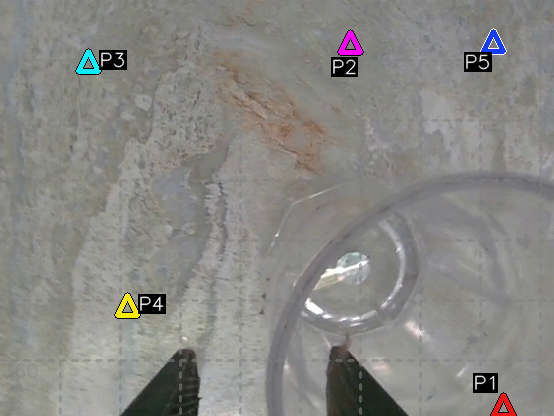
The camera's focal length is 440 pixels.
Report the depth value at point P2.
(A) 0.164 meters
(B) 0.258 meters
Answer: A
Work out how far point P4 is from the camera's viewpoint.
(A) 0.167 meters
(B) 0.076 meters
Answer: A
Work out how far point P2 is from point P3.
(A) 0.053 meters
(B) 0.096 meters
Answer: B
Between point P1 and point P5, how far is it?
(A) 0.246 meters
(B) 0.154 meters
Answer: B
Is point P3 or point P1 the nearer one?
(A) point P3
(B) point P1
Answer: A
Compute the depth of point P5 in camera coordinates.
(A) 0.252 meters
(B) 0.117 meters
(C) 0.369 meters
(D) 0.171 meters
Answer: D
